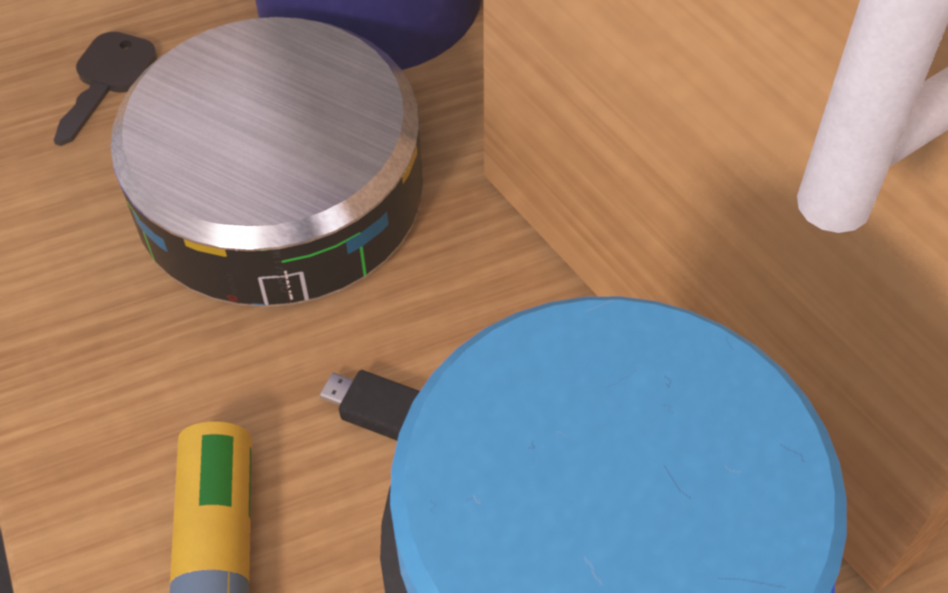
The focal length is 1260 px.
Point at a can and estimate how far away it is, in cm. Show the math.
Location: (270, 160)
Edge pixels: (116, 173), (420, 150)
Size in the image = sqrt((420 - 116)**2 + (173 - 150)**2) = 305 px
Real size ~ 8.2 cm
Depth = focal length * real size / size in the image = 1260 * 8.2 / 305 = 33.9 cm
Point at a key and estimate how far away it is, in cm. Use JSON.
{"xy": [104, 76], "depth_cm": 39.8}
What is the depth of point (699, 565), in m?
0.158
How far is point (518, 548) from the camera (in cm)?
15.9
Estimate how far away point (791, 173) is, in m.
0.245
